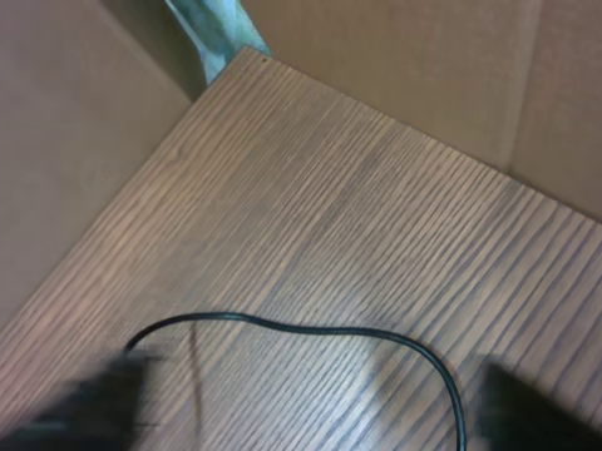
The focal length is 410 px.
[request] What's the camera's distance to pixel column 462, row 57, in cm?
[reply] Around 18.9 cm.
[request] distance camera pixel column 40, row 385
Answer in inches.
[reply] Looks like 12.2 in.
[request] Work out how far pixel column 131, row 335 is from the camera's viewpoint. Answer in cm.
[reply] Roughly 29.6 cm from the viewpoint.
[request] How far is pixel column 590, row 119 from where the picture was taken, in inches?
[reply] The depth is 6.5 in.
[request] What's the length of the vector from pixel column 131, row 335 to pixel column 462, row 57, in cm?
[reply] About 27.5 cm.
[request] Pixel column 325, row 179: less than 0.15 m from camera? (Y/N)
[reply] N
